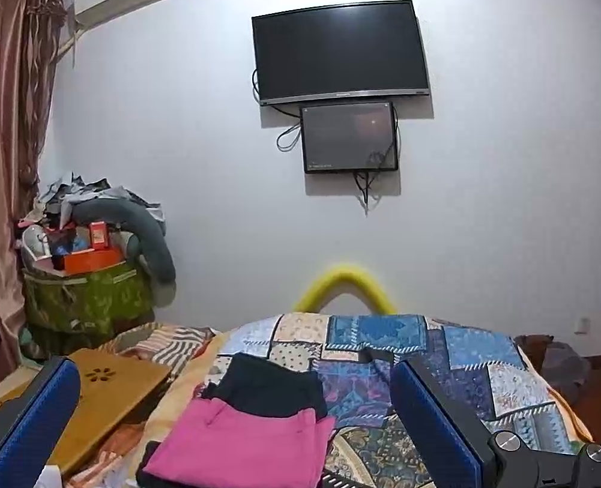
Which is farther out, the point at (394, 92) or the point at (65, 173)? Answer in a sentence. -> The point at (65, 173) is further.
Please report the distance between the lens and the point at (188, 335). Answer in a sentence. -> Its depth is about 114 centimeters.
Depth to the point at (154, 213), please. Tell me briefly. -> Close to 176 centimeters.
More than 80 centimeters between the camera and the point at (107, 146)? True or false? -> True
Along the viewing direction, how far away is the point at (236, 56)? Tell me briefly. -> Roughly 159 centimeters from the viewpoint.
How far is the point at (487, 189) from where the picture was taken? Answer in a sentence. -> It's about 147 centimeters away.
